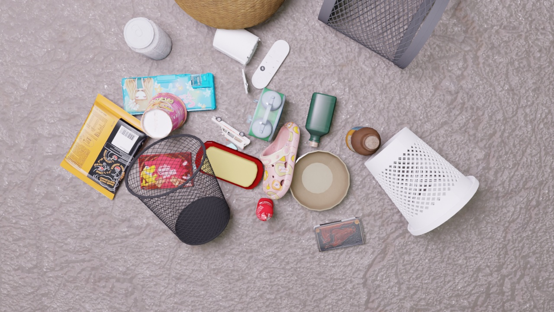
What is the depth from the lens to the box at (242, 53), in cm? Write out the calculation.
Opposite edges: (245, 29), (245, 93)
True size across the view ≈ 15.4 cm
Size in pixels = 93 − 29 = 64 px
Focal length ≈ 400 px
Depth = focal length × true size / size in pixels = 400 × 15.4 / 64 = 96.2 cm
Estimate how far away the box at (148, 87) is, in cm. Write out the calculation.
Opposite edges: (122, 96), (214, 90)
True size across the view ≈ 23.0 cm
Size in pixels = √((214 − 122)² + (96 − 90)²) = 92 px
Depth = focal length × true size / size in pixels = 400 × 23.0 / 92 = 100.0 cm
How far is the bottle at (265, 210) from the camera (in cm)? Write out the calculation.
Opposite edges: (264, 197), (264, 221)
True size across the view ≈ 5.7 cm
Size in pixels = 221 − 197 = 24 px
Depth = focal length × true size / size in pixels = 400 × 5.7 / 24 = 95.0 cm
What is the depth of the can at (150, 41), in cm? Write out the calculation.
Opposite edges: (124, 27), (171, 48)
True size across the view ≈ 12.2 cm
Size in pixels = √((171 − 124)² + (48 − 27)²) = 51 px
Depth = focal length × true size / size in pixels = 400 × 12.2 / 51 = 95.7 cm
